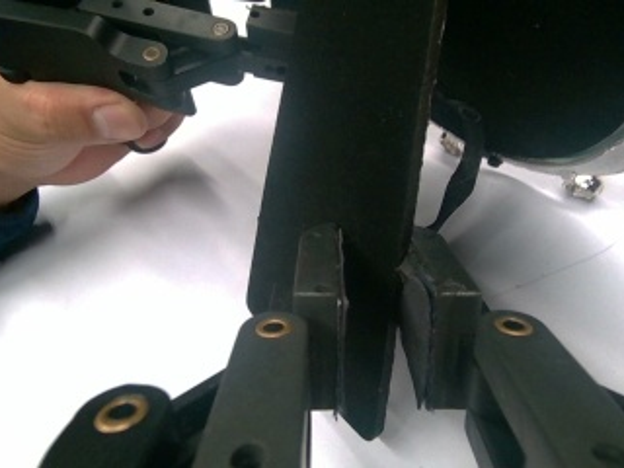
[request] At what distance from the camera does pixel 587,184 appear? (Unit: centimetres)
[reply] About 15.6 centimetres from the camera.
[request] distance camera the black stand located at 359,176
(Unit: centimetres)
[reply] Somewhere near 8.9 centimetres.
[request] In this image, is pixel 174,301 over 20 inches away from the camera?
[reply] no
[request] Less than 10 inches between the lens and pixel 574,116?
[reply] yes
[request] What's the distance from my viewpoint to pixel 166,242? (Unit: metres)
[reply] That's 0.228 metres.
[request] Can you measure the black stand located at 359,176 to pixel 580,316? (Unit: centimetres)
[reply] That's roughly 9.4 centimetres.
